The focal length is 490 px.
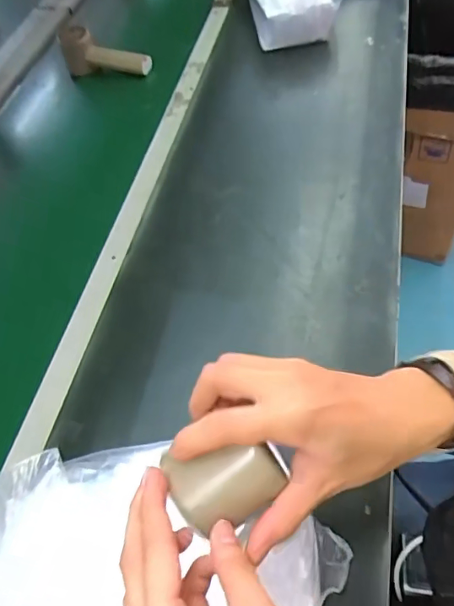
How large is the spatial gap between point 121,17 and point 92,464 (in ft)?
5.00

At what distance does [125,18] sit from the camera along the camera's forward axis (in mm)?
1536

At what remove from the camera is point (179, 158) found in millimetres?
614

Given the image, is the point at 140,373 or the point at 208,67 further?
the point at 208,67

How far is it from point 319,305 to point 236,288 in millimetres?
87

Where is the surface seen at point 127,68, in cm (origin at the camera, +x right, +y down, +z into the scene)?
(-15.8, -37.4, 77.5)

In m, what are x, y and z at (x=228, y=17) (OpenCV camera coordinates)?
(0.002, -0.486, 0.825)

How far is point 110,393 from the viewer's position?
1.566ft

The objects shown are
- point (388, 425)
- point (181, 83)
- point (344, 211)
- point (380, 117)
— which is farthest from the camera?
point (181, 83)

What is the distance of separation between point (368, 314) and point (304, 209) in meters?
0.15

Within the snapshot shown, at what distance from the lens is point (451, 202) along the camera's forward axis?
119.8 centimetres

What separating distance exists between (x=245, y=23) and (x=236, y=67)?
0.12 meters

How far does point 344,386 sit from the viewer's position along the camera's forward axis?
28.4 centimetres

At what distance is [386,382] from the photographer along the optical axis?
30.1 cm

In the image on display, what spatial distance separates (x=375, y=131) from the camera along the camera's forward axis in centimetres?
63.2

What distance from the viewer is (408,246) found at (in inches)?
52.32

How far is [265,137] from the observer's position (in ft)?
2.11

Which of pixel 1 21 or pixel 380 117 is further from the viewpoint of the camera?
pixel 1 21

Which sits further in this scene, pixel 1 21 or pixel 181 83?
pixel 1 21

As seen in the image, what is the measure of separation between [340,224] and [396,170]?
0.346 ft

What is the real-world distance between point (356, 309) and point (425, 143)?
76.3 centimetres

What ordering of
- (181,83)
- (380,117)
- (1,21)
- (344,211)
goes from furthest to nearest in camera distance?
(1,21)
(181,83)
(380,117)
(344,211)

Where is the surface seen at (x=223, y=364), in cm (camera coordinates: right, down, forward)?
(-0.2, 3.6, 28.4)
